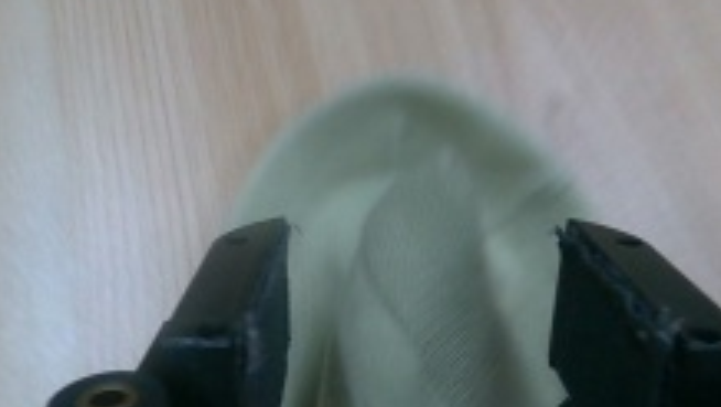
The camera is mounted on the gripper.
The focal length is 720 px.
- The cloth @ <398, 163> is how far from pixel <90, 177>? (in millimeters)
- 60 millimetres
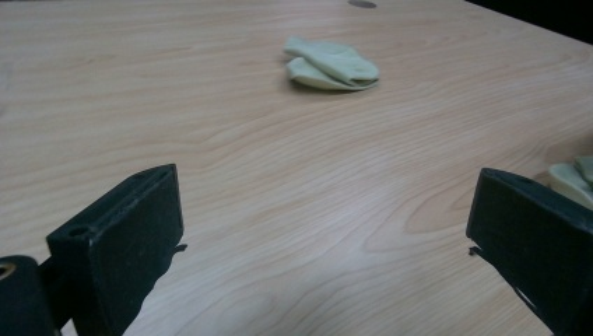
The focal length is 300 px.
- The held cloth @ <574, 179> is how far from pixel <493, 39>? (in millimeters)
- 326 millimetres
